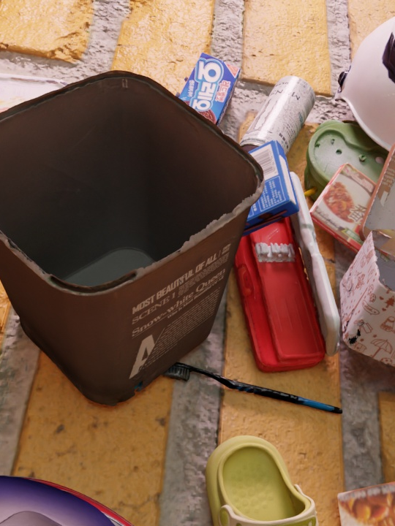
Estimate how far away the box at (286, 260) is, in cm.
70.6
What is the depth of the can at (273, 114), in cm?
85.0
